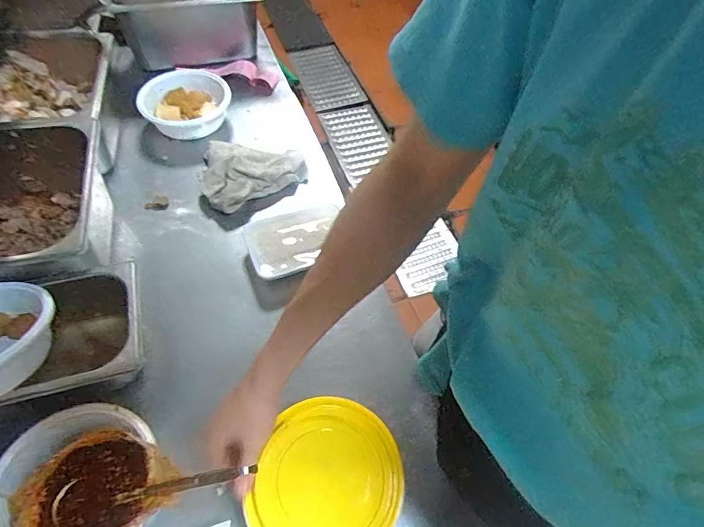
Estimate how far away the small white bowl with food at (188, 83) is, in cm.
85.4
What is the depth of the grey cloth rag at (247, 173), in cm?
78.7
